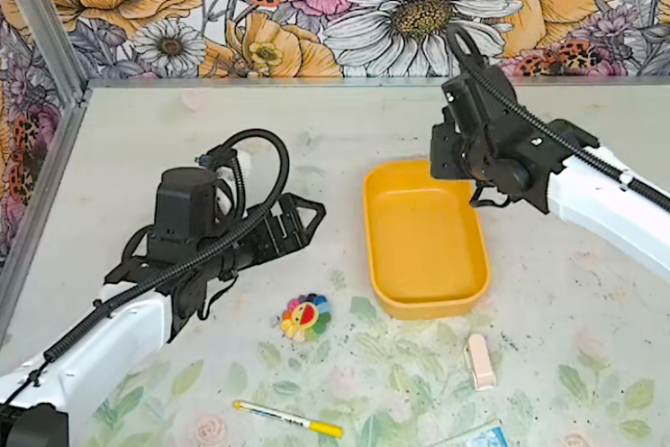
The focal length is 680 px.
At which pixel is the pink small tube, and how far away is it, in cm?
(480, 360), 88.1 cm
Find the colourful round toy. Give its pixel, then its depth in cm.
(305, 318), 93.1 cm
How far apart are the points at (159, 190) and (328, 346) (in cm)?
36.5
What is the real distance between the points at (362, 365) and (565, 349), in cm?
27.4
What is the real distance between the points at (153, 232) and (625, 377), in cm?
63.0
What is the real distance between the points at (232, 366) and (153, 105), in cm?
51.6
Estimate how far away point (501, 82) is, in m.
0.68
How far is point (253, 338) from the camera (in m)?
0.93
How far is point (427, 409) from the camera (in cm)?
86.9
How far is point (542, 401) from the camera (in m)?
0.88
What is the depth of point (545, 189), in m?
0.62
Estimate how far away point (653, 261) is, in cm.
55.1
